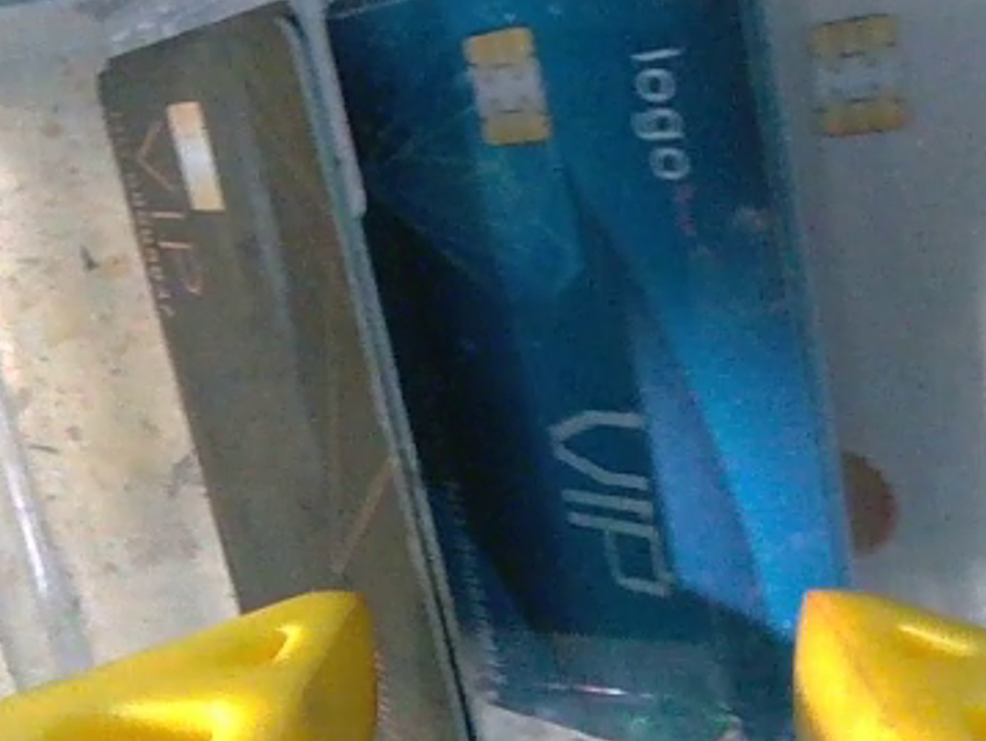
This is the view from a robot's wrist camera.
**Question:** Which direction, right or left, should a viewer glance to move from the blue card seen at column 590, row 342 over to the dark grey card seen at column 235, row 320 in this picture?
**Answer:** left

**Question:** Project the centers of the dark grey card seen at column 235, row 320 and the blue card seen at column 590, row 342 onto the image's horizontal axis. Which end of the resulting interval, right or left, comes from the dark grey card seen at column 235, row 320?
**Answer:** left

